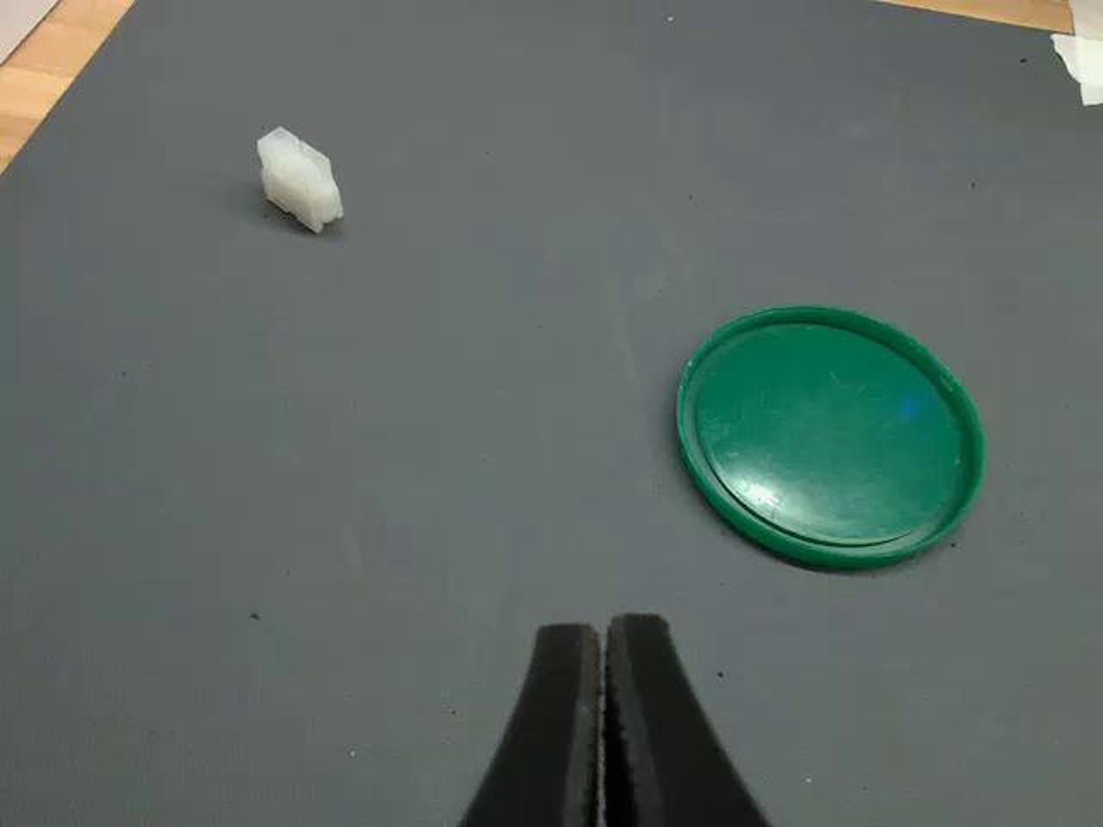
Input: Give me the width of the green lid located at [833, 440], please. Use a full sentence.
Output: From the image, the width of the green lid located at [833, 440] is estimated at 8.4 cm.
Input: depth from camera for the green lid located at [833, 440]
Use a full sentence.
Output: The distance from the camera to the green lid located at [833, 440] is 29.3 cm.
